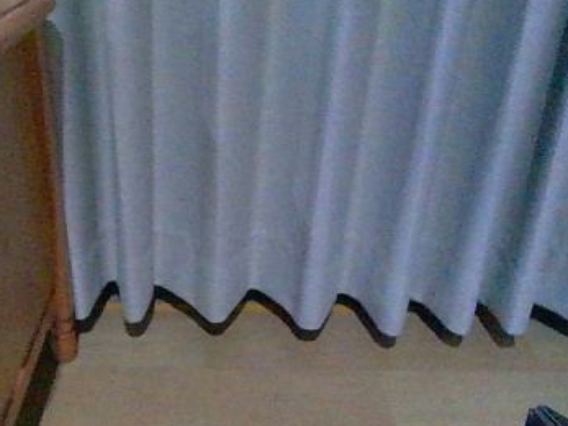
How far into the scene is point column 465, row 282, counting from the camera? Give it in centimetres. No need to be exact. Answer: Looks like 98 cm.
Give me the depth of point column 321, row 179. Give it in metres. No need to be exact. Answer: 0.90 m.
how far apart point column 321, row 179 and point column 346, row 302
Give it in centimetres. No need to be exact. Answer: I'd say 31 cm.
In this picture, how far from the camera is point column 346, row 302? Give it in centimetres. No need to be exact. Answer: The camera is 113 cm from point column 346, row 302.
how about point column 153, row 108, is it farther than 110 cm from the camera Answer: No
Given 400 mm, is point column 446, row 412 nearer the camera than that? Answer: No
